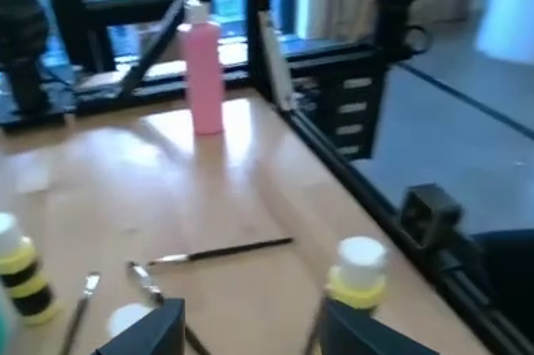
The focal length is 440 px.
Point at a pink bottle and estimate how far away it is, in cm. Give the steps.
Pixel: (199, 30)
Edges: (187, 68), (220, 65)
Span in pixels = √((220 - 187)² + (68 - 65)²) = 33 px
True span ≈ 4.3 cm
Distance from the camera = focal length × true span / span in pixels = 440 × 4.3 / 33 = 57.3 cm
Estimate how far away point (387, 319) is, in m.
0.352
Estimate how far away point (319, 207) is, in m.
0.470
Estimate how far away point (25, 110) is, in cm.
65.3
